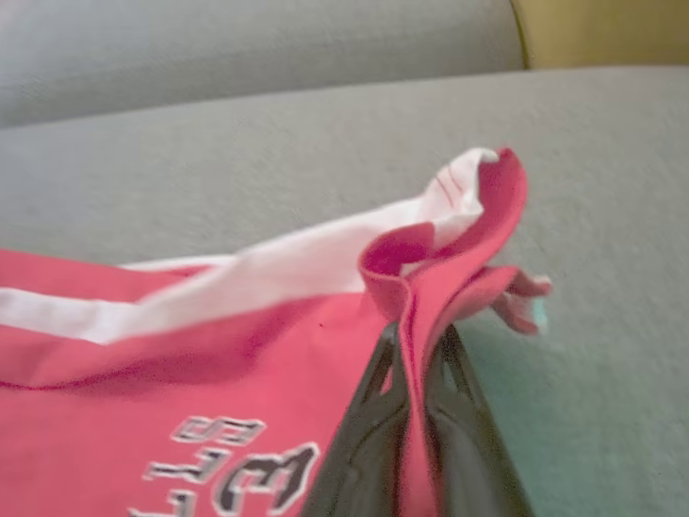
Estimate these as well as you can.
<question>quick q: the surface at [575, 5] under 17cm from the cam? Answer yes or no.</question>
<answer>no</answer>
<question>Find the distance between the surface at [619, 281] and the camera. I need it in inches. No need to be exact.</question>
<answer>Close to 7in.</answer>
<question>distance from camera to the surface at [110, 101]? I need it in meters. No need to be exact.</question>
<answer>I'd say 0.48m.</answer>
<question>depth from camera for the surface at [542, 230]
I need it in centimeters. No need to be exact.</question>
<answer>Estimated at 21cm.</answer>
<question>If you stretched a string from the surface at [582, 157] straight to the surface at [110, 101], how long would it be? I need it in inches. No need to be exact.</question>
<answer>Best guess: 17in.</answer>
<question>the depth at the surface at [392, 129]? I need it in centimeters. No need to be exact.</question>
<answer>Looks like 27cm.</answer>
